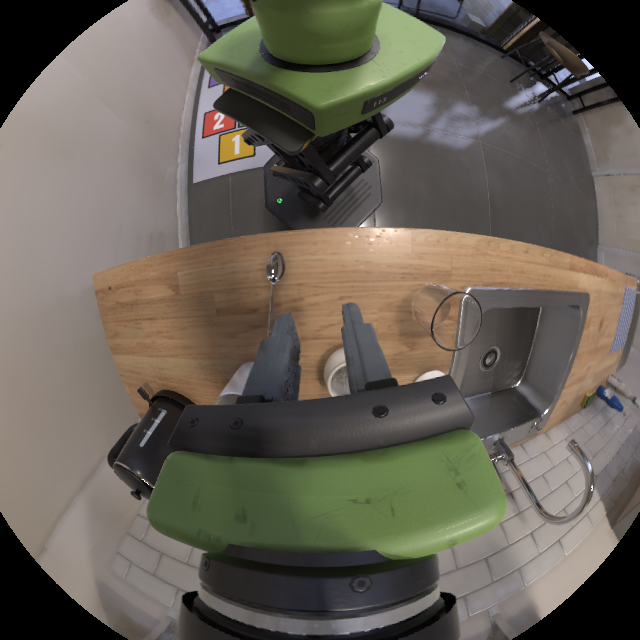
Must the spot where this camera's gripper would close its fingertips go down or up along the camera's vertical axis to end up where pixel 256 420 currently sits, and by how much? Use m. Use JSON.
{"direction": "down", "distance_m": 0.026}

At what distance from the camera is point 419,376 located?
0.368 metres

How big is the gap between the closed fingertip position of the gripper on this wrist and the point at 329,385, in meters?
0.180

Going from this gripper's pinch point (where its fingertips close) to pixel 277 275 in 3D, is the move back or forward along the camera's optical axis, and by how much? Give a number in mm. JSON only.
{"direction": "forward", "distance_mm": 171}

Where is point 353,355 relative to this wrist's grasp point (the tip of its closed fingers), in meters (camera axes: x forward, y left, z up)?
(-0.056, -0.015, -0.011)

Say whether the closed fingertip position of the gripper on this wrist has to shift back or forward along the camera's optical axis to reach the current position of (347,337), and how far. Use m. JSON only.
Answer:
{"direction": "back", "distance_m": 0.043}

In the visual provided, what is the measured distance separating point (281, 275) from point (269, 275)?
18 mm

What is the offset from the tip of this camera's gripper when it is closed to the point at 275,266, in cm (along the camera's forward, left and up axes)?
(16.9, 6.6, 8.3)

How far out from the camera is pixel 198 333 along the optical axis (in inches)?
14.35

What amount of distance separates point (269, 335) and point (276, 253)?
13.1 centimetres

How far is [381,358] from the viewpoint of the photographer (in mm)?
91

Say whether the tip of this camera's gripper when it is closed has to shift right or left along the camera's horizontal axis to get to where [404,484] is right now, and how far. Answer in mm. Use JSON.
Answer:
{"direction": "right", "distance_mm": 18}

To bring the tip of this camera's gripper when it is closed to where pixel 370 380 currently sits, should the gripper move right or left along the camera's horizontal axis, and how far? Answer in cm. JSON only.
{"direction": "right", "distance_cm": 1.9}

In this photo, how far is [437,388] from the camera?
5.9 cm

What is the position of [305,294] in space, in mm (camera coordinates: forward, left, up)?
(336, 22, 38)

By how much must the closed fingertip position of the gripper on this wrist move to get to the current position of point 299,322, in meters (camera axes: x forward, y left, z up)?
(0.197, 0.032, 0.000)

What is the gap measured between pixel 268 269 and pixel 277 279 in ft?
0.067

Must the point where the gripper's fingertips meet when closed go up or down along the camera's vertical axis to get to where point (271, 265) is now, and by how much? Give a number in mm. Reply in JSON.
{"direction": "up", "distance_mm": 85}

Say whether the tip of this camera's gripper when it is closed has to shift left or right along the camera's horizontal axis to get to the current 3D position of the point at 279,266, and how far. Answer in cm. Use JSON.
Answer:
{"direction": "left", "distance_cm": 6.0}

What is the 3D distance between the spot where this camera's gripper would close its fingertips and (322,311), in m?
0.191
